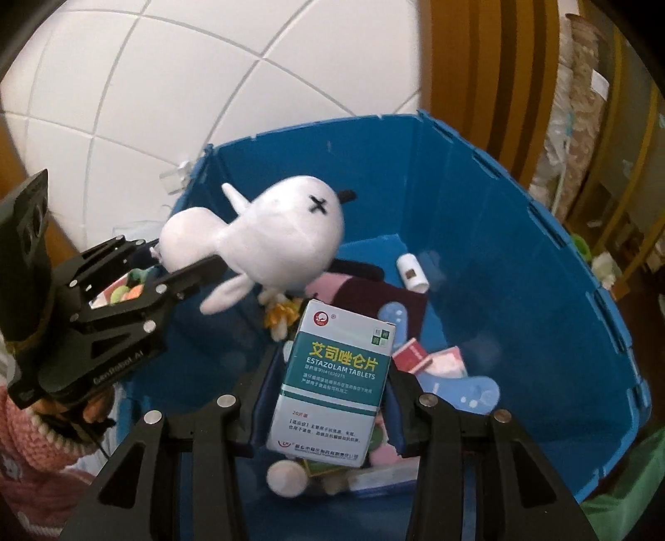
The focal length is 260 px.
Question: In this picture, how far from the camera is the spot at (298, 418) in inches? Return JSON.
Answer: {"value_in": 3.3}

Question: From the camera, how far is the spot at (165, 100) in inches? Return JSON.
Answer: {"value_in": 18.7}

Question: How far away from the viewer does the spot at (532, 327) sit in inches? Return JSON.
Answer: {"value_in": 8.3}

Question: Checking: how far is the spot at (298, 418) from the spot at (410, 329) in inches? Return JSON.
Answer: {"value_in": 14.5}

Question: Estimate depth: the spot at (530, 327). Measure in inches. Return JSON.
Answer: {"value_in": 8.4}

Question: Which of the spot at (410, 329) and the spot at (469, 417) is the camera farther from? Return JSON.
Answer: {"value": "spot at (410, 329)"}

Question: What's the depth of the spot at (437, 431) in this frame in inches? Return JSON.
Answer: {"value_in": 2.4}

